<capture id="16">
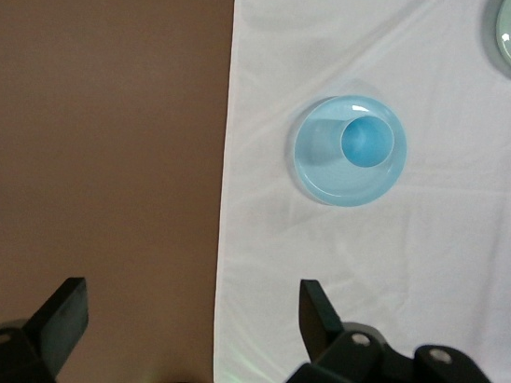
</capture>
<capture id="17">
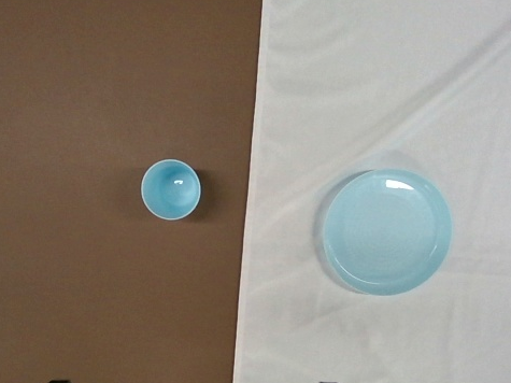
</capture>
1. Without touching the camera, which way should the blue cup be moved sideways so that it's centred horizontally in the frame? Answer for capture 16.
left
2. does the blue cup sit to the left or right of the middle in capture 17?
left
